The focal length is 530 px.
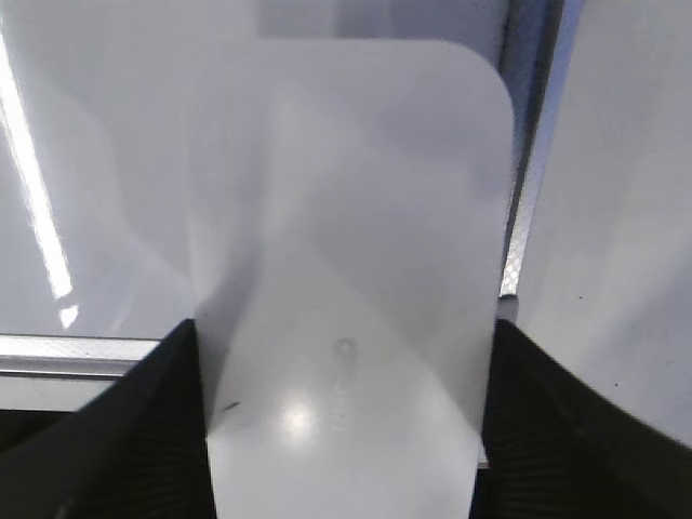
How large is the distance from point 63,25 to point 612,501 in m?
0.173

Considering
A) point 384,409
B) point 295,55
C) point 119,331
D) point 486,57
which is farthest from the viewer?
point 119,331

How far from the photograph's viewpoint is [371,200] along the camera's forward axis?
3.80 inches

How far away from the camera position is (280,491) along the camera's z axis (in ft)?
0.389

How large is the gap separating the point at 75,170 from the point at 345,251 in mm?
122

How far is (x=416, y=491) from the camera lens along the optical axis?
11.9 cm

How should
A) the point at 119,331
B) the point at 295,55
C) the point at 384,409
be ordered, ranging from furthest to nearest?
the point at 119,331 > the point at 384,409 > the point at 295,55

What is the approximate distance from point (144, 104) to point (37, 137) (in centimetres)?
3.8

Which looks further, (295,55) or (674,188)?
(674,188)

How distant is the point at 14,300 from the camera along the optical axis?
204 millimetres

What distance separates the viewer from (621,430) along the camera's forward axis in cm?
7.6

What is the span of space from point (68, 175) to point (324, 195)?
0.401ft

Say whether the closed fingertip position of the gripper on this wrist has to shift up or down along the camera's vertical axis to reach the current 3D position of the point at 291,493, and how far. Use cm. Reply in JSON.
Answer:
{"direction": "down", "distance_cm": 3.1}

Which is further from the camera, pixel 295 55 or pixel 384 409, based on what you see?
pixel 384 409

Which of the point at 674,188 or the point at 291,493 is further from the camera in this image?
the point at 674,188

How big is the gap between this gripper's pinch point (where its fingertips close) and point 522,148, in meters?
0.089

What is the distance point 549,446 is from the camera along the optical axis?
0.082 metres

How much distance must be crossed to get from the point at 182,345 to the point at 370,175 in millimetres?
48

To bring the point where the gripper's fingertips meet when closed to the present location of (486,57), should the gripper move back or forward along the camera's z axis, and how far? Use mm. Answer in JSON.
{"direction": "forward", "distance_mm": 34}

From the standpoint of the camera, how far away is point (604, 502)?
0.066 meters

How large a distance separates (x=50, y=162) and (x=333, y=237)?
12.6cm

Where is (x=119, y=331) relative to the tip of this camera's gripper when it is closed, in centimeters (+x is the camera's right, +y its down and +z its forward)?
(-8.9, 1.1, 8.8)

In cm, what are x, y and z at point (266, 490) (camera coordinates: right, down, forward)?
(-1.8, 5.6, 11.8)

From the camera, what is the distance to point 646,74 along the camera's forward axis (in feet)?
0.532

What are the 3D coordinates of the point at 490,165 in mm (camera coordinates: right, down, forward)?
(25, -13, 95)

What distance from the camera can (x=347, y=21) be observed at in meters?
0.152

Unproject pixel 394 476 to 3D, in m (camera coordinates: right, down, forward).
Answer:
(0.010, 0.052, 0.118)
